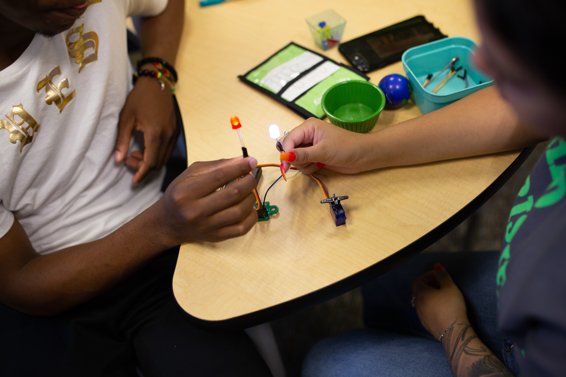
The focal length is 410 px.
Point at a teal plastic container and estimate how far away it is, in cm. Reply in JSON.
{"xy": [436, 64], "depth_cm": 56.3}
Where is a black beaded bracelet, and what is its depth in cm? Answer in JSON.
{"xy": [156, 76], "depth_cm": 62.3}
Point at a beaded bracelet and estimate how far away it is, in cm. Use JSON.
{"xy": [160, 74], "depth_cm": 62.2}
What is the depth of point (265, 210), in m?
0.462
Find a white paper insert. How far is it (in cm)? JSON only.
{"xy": [289, 70], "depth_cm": 59.0}
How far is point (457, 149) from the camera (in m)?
0.471
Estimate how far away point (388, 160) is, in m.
0.478
